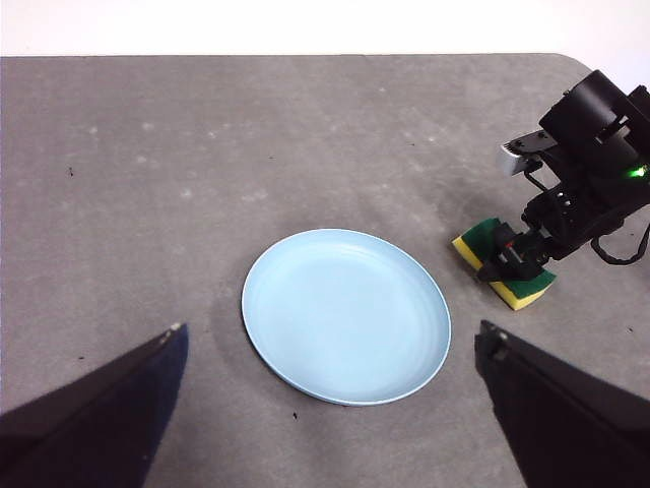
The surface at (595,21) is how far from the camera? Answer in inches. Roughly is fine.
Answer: 40 inches
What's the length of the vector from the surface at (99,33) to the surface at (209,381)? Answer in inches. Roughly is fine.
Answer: 23 inches
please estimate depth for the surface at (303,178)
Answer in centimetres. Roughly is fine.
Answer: 59 centimetres
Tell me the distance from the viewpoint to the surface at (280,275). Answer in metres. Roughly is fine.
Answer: 0.47 metres
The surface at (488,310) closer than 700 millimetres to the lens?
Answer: yes
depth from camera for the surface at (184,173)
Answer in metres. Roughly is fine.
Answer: 0.56 metres
